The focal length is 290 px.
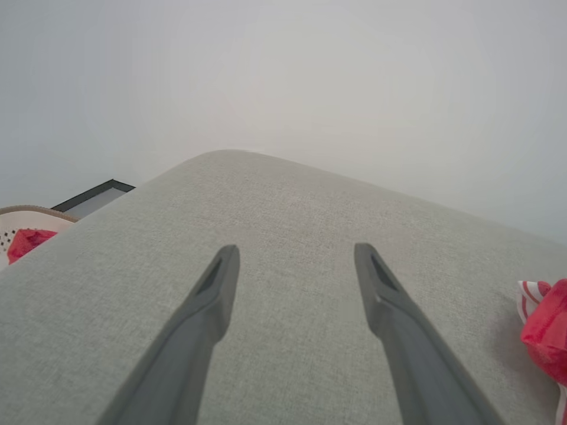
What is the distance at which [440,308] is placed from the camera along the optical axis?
0.262 m

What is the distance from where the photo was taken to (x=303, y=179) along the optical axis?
1.481 ft

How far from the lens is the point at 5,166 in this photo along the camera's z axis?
2.333 ft

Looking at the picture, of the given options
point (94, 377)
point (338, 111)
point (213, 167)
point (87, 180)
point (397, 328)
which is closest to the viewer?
point (397, 328)

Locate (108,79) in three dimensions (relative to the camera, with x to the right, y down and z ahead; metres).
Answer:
(-0.470, -0.358, 0.788)

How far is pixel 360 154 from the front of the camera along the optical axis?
2.187ft

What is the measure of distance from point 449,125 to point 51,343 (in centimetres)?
68.6

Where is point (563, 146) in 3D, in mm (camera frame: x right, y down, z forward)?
(569, -133, 537)

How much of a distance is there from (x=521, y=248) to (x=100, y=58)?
39.04 inches

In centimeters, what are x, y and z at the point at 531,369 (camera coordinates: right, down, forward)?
(20.1, 12.8, 22.0)

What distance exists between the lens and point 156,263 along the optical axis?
0.900ft

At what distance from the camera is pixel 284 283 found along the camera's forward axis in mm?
268

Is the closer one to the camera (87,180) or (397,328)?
(397,328)

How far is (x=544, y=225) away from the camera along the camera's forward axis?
0.631m

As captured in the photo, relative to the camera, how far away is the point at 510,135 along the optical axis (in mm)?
555

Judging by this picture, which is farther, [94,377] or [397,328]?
[94,377]

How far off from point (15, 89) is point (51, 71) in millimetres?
94

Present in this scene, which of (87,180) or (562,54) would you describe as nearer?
(562,54)

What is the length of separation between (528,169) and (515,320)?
0.484 m

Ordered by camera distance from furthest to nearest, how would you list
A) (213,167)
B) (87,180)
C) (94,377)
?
(87,180)
(213,167)
(94,377)

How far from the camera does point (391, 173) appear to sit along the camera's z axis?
2.185 ft

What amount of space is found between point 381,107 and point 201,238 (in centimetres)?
48.4

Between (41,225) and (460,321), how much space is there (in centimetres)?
76.1
